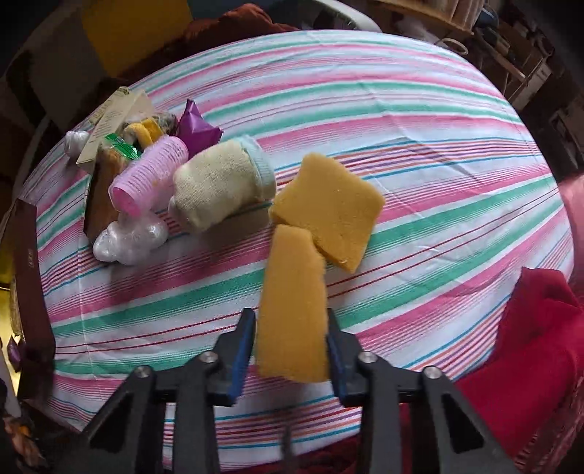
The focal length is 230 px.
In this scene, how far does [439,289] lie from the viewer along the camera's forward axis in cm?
15.0

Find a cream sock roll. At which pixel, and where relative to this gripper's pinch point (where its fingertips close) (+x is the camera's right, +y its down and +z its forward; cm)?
(219, 186), offset (-4.5, -8.1, 0.8)

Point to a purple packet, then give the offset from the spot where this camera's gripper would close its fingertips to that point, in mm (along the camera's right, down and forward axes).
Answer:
[197, 128], offset (-73, -139, 21)

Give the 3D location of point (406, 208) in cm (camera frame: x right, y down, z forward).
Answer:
(10.0, -3.9, 16.7)

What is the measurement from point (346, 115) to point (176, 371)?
24.7 cm

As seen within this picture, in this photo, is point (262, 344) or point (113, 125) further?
point (113, 125)

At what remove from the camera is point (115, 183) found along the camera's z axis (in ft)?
0.38

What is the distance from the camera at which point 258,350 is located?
0.09m

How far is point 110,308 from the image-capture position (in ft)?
0.52

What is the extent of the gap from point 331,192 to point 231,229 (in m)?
0.08

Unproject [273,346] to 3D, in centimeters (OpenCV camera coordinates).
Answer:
(-0.6, 4.0, 9.2)

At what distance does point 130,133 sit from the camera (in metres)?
0.14

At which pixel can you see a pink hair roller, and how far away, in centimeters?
[150, 175], 12.9 centimeters

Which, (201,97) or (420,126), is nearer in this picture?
(420,126)

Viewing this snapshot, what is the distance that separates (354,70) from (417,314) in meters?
0.29

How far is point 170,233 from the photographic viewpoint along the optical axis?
0.563ft

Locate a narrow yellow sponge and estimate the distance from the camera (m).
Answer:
[292, 303], 0.099 m

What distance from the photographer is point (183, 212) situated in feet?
0.44

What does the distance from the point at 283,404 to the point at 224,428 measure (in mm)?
55

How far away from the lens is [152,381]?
2.38 inches

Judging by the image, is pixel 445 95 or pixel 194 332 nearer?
pixel 194 332
